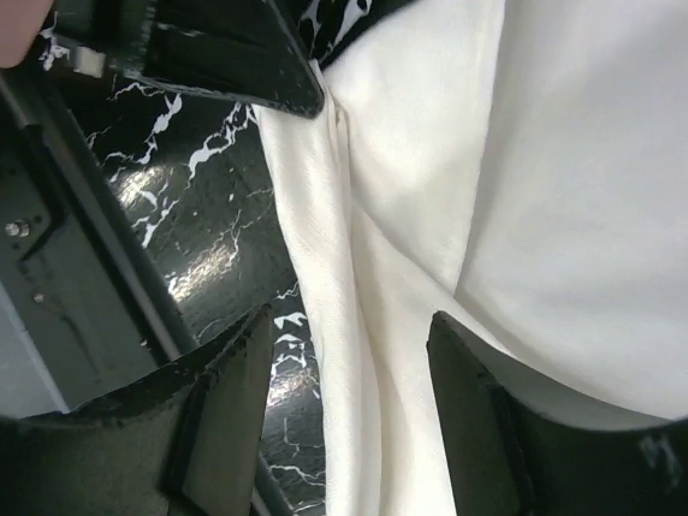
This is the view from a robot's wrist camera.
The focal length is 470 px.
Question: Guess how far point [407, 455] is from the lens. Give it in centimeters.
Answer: 23.9 cm

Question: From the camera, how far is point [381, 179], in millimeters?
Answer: 224 mm

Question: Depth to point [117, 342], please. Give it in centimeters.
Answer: 33.9 cm

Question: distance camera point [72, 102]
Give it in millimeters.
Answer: 315 mm

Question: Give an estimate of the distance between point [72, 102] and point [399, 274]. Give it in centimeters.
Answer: 25.3 cm

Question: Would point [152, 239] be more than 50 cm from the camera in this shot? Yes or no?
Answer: no

